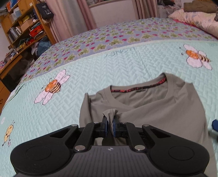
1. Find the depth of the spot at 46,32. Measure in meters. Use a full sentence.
Relative to the camera, the spot at 46,32 sits at a depth of 1.261 meters.
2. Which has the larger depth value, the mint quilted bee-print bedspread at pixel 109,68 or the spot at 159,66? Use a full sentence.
Depth comparison of the mint quilted bee-print bedspread at pixel 109,68 and the spot at 159,66: the farther is the mint quilted bee-print bedspread at pixel 109,68.
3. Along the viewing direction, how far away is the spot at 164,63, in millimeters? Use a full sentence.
The distance between the lens and the spot at 164,63 is 279 millimeters.
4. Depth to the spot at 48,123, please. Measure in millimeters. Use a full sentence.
Looking through the camera, the spot at 48,123 is about 240 millimeters away.
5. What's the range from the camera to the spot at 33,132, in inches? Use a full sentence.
Seen from the camera, the spot at 33,132 lies at a depth of 8.9 inches.
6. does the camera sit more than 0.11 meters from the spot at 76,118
Yes.
